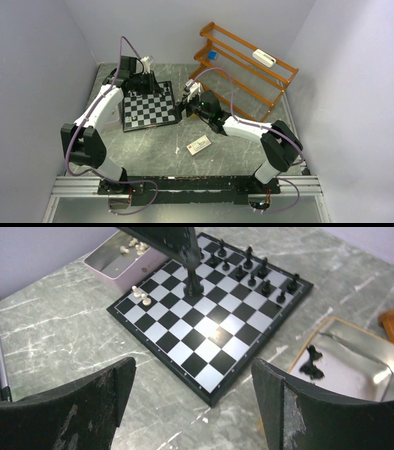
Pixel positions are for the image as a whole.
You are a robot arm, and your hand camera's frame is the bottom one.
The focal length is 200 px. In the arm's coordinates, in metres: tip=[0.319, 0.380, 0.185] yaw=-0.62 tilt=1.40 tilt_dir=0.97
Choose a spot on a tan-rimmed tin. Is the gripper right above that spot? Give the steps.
Tan-rimmed tin: at (357, 361)
Where the gripper would land: (210, 409)
Offset right in the image ≈ 0.223 m
Offset up in the image ≈ 0.062 m
Image right, in the arm's axes = (cos(yaw), sin(yaw)) = (cos(-0.62), sin(-0.62)) = (0.814, -0.581)
Image up, in the arm's axes = (-sin(yaw), cos(yaw)) = (0.581, 0.814)
Move = offset right × image right + offset up × image up = 0.223 × (0.814, -0.581) + 0.062 × (0.581, 0.814) = (0.218, -0.079) m
Target = tip + move = (0.319, 0.380) + (0.218, -0.079) = (0.537, 0.301) m
Distance to move = √(0.218² + (-0.079)²) = 0.232 m
Lined up (within 0.02 m)? 0.232 ≥ 0.02, so no
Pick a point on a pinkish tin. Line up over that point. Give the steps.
Pinkish tin: at (116, 262)
Where the gripper would land: (210, 409)
Offset right in the image ≈ -0.222 m
Offset up in the image ≈ 0.344 m
Image right, in the arm's axes = (cos(yaw), sin(yaw)) = (cos(-0.62), sin(-0.62)) = (0.814, -0.581)
Image up, in the arm's axes = (-sin(yaw), cos(yaw)) = (0.581, 0.814)
Move = offset right × image right + offset up × image up = -0.222 × (0.814, -0.581) + 0.344 × (0.581, 0.814) = (0.019, 0.409) m
Target = tip + move = (0.319, 0.380) + (0.019, 0.409) = (0.338, 0.789) m
Distance to move = √(0.019² + 0.409²) = 0.409 m
Already lined up (within 0.02 m)? 0.409 ≥ 0.02, so no
